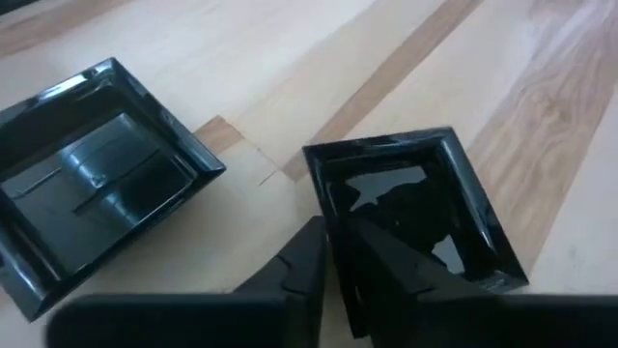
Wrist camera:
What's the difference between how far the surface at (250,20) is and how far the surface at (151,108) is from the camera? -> 44 mm, approximately.
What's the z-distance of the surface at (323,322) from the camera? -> About 101 mm.
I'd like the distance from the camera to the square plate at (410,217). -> I'd say 112 mm.
